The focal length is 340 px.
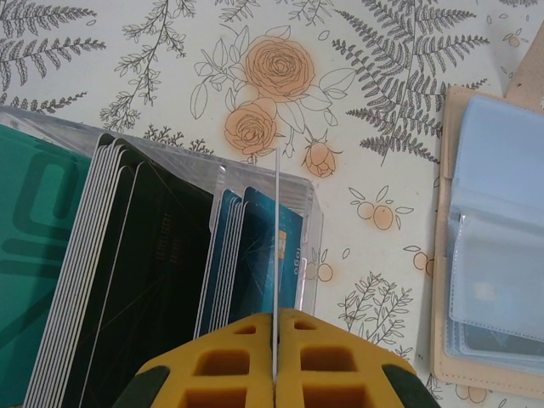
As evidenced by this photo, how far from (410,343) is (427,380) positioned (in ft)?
0.059

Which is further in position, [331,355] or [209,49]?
[209,49]

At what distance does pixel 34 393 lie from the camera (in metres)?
0.079

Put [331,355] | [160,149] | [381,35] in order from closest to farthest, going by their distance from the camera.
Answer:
1. [331,355]
2. [160,149]
3. [381,35]

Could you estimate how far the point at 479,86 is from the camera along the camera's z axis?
0.669ft

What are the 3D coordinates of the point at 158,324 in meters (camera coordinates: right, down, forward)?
(-0.034, 0.037, 0.102)

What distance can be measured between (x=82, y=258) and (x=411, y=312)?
0.149 meters

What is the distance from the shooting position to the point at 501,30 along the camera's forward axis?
21.7 cm

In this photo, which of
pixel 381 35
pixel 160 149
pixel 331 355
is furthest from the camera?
pixel 381 35

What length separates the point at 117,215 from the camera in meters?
0.092

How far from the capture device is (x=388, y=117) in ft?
0.619

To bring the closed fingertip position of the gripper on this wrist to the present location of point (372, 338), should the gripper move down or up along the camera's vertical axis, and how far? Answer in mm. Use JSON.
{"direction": "down", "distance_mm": 30}

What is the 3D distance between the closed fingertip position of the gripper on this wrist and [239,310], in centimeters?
1.9

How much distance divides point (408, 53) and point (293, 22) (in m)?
0.072

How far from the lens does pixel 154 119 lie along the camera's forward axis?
0.550ft

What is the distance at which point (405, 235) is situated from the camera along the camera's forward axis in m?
0.175

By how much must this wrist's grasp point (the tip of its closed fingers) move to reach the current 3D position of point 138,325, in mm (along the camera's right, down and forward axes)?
(-39, 0, 3)

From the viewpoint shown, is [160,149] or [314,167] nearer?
[160,149]

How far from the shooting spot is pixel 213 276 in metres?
0.104

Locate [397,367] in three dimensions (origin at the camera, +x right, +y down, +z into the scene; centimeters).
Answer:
(2.4, 3.0, 6.1)

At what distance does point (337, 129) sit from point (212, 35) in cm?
8.6

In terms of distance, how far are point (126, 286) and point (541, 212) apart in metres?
0.212

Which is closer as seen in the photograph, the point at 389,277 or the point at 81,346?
the point at 81,346

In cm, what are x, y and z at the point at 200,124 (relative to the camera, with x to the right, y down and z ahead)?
(-3.5, -4.1, 17.1)

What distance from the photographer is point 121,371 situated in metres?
0.091

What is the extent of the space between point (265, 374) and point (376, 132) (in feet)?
0.513

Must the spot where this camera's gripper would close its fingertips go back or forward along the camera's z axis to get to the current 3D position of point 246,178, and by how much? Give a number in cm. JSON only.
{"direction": "forward", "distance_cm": 2.6}
